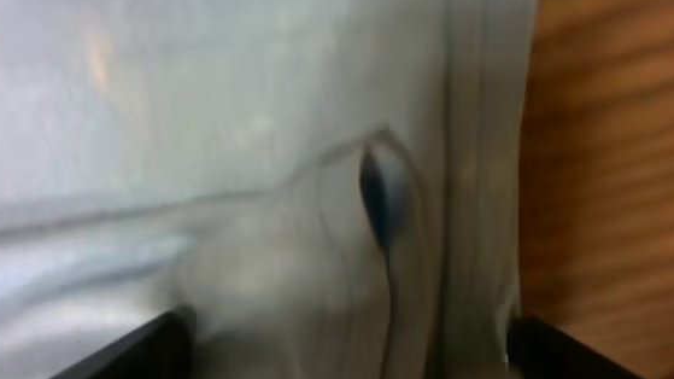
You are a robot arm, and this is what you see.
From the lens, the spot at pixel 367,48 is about 0.088 m away.
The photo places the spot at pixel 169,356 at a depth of 0.085 m.
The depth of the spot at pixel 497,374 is 0.102 m.
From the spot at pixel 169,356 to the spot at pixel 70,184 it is 0.054 m.
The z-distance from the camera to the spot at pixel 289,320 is 0.107 m.
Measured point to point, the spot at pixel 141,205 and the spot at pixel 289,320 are 0.050 m apart.
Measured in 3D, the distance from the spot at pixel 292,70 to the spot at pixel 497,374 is 0.094 m.
